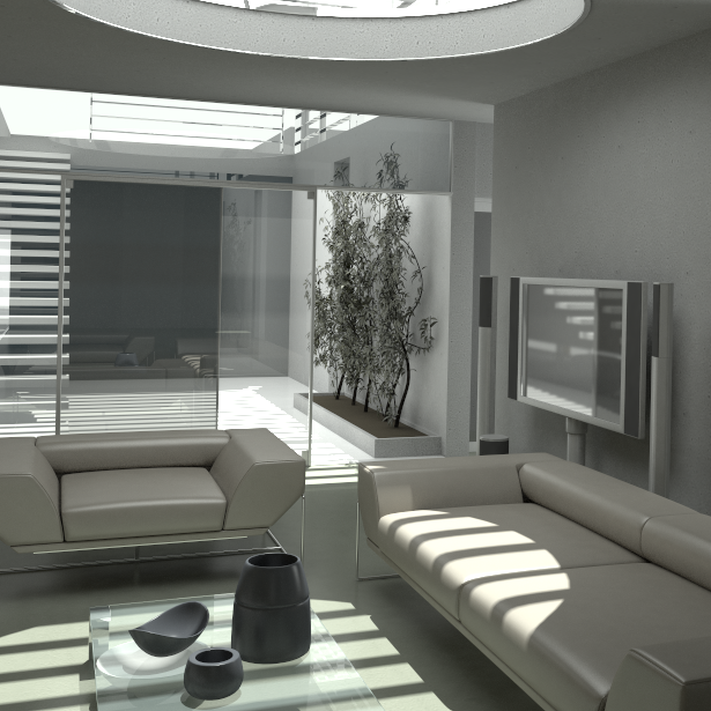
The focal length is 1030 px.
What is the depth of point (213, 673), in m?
3.073
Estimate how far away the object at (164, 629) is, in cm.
345.2
